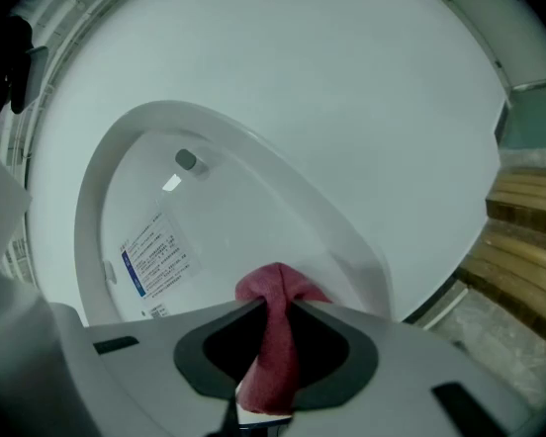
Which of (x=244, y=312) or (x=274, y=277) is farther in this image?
(x=274, y=277)

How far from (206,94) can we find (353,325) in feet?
0.993

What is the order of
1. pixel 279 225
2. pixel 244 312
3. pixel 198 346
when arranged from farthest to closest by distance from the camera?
pixel 279 225 > pixel 244 312 > pixel 198 346

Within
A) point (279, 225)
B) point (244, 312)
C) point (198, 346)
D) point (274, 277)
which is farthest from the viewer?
point (279, 225)

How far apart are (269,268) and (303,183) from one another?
0.303ft

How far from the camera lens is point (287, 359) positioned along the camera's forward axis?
0.087m

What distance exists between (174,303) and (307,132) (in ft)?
0.915

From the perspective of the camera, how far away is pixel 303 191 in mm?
153

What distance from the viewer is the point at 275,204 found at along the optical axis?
15.4 centimetres

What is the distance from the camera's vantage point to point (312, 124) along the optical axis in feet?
0.520

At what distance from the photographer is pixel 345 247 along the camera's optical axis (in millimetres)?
144

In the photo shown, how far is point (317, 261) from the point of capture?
0.148m

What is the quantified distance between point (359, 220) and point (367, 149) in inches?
3.36

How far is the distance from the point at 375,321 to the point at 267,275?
80 millimetres

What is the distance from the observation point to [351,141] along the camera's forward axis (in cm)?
15.2

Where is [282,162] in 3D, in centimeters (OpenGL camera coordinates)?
(1.0, 6.1, -15.8)

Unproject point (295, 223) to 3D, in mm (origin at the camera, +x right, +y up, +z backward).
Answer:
(23, -5, -152)

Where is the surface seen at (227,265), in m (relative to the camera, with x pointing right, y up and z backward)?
(-0.052, -0.053, -0.160)

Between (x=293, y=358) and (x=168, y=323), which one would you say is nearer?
(x=168, y=323)

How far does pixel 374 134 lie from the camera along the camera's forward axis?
0.149m

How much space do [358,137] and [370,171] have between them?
4.4cm

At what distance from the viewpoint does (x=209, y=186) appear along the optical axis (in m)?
0.164

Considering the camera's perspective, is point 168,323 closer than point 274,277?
Yes
